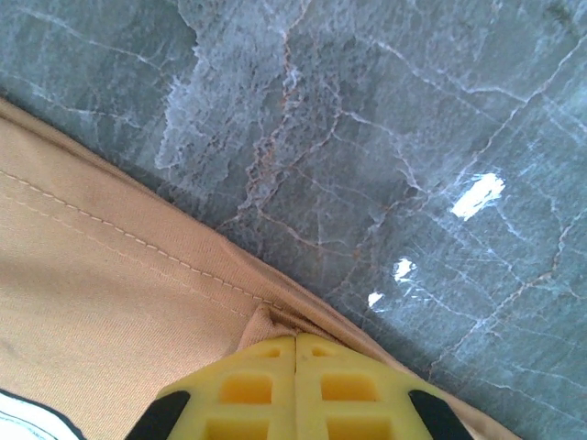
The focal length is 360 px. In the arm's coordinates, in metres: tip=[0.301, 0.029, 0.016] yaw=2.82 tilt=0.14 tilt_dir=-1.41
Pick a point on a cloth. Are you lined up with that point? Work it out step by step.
Cloth: pixel (125, 295)
Going straight down, the gripper lands at: (299, 344)
Offset right in the picture ≈ -0.043 m
Offset up in the picture ≈ 0.015 m
Picture right, in the arm's axes = (cos(yaw), sin(yaw)) = (cos(2.82), sin(2.82)) = (-0.949, 0.316)
Picture up, in the arm's axes = (-sin(yaw), cos(yaw)) = (-0.316, -0.949)
Move = offset right * picture right + offset up * picture up = -0.043 * (-0.949, 0.316) + 0.015 * (-0.316, -0.949) = (0.036, -0.028) m
Goal = tip + move = (0.301, 0.029) + (0.036, -0.028) = (0.337, 0.001) m
Distance to move = sqrt(0.036^2 + (-0.028)^2) = 0.046 m
Lined up (within 0.02 m)? 0.046 >= 0.02, so no
